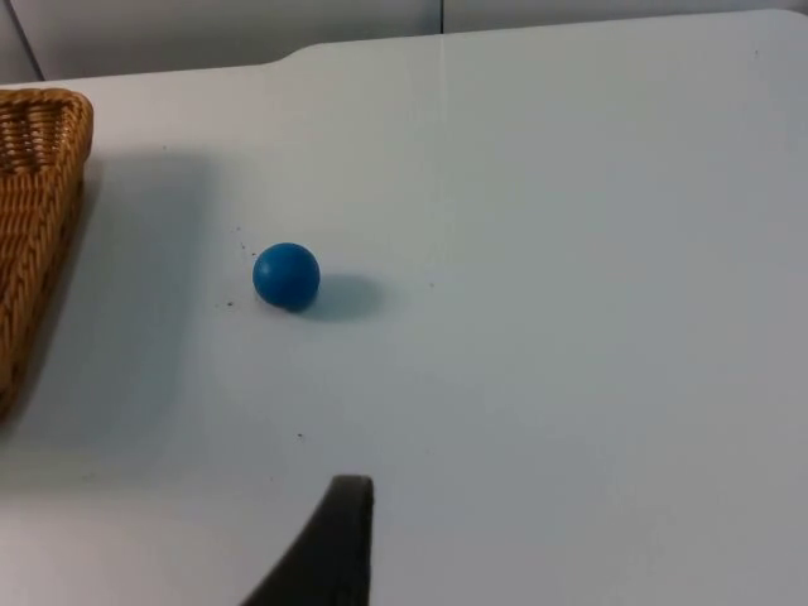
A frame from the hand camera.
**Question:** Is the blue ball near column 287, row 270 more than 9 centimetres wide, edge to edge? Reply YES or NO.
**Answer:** NO.

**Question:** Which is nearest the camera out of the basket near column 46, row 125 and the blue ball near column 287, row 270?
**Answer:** The blue ball.

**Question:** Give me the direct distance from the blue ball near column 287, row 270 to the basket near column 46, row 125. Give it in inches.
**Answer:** Approximately 9.2 inches.

